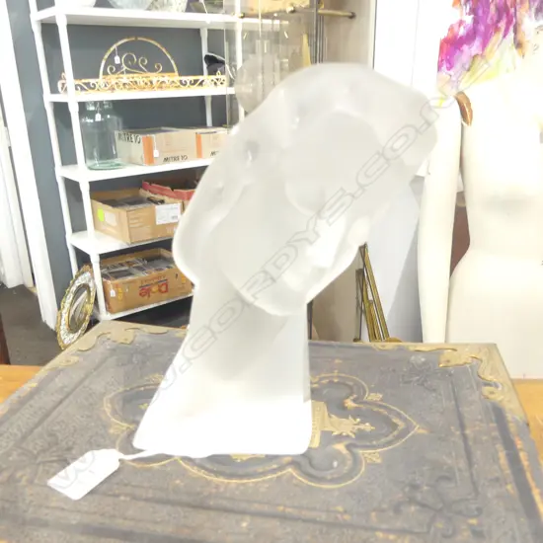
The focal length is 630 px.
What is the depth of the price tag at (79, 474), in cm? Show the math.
Opposite edges: (60, 493), (117, 450)
Real size ~ 4.2 cm
Size in pixels = sqrt((117 - 60)**2 + (493 - 450)**2) = 71 px
Depth = focal length * real size / size in pixels = 630 * 4.2 / 71 = 37.3 cm
